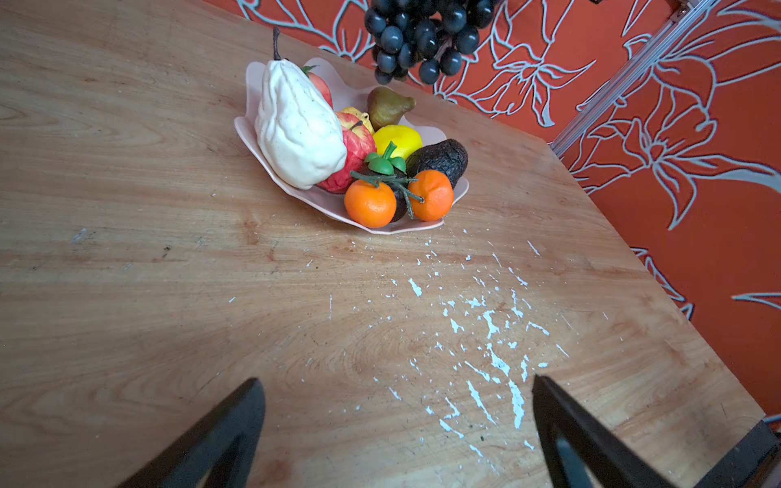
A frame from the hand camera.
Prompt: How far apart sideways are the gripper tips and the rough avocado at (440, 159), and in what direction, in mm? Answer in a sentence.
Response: The off-center distance of the rough avocado at (440, 159) from the gripper centerline is 46 mm right.

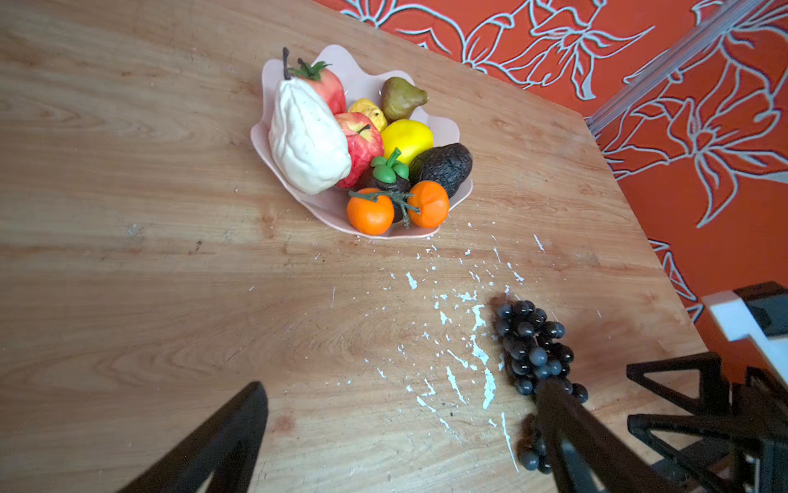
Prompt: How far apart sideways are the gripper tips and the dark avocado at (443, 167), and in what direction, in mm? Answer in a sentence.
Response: The off-center distance of the dark avocado at (443, 167) from the gripper centerline is 48 mm right.

